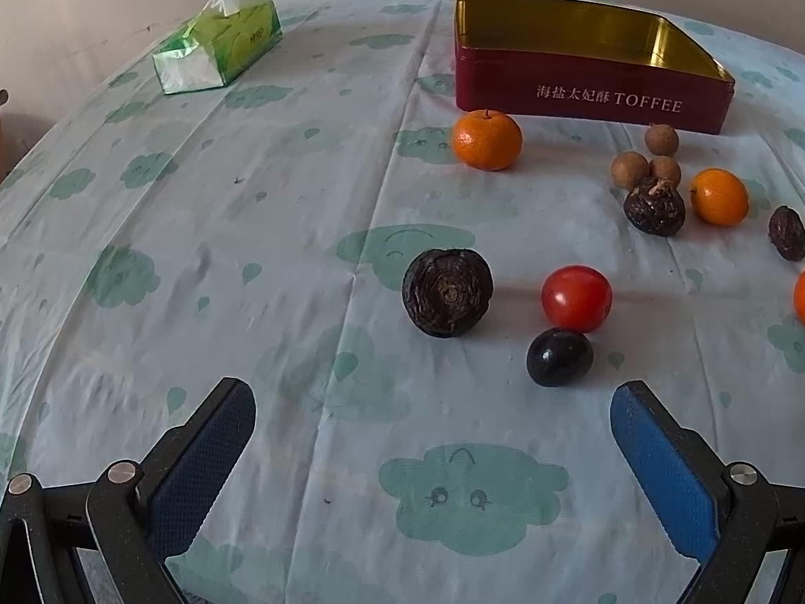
To put the green tissue pack at (232, 32) at the image centre by sliding the object itself, should it move left or right? right
If both were moved onto an empty tray, which would take up less of its surface, the green tissue pack at (232, 32) or the dark wrinkled fruit at (446, 284)? the dark wrinkled fruit
Is a left pan the correct fix for the red cherry tomato at (575, 296) being off-centre? no
Does the green tissue pack at (232, 32) miss out on being the less distant of it and the red cherry tomato at (575, 296) from the lens? yes
Suppose a sound pulse were emitted from the camera. Which would it hit sooner, the green tissue pack at (232, 32) or the dark wrinkled fruit at (446, 284)? the dark wrinkled fruit
Which one, the dark wrinkled fruit at (446, 284) or the green tissue pack at (232, 32), is not the leftmost of the two? the dark wrinkled fruit
